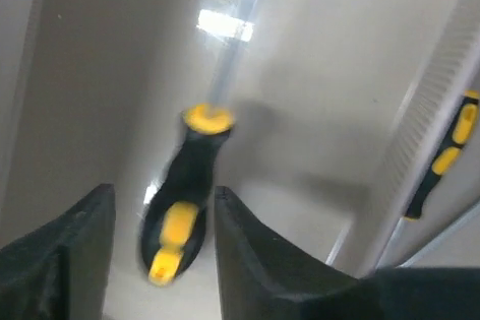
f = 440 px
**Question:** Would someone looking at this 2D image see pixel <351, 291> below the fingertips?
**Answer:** Yes

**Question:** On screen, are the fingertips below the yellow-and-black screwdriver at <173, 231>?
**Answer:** No

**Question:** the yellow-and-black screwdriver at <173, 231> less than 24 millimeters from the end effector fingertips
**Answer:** Yes

